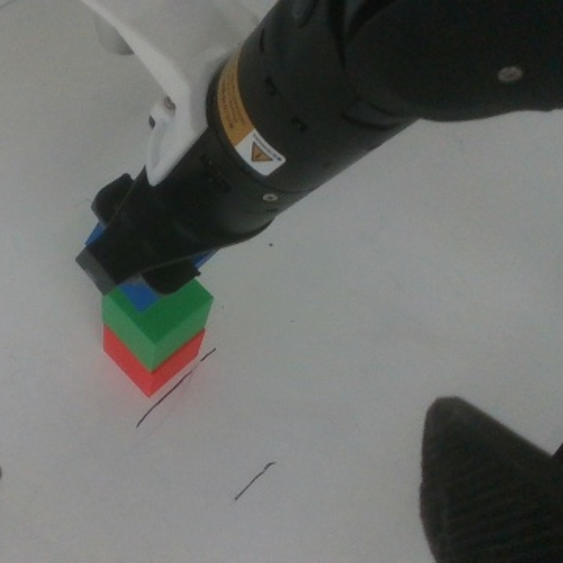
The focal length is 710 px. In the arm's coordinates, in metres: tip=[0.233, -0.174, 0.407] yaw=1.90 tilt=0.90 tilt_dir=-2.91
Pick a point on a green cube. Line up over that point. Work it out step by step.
Green cube: pixel (155, 318)
Going straight down, the gripper lands: below the picture
Offset right in the picture ~ 0.005 m
Offset up in the picture ~ 0.156 m
Picture right, in the arm's axes = (cos(yaw), sin(yaw)) = (cos(1.90), sin(1.90)) = (-0.323, 0.946)
Picture up, in the arm's axes = (-sin(yaw), cos(yaw)) = (-0.946, -0.323)
Move = offset right * picture right + offset up * picture up = 0.005 * (-0.323, 0.946) + 0.156 * (-0.946, -0.323) = (-0.149, -0.046) m
New position = tip + move = (0.233, -0.174) + (-0.149, -0.046) = (0.084, -0.220) m
Length of the move = sqrt((-0.149)**2 + (-0.046)**2) = 0.156 m
Lined up before the move (within 0.02 m)? 0.156 >= 0.02, so no
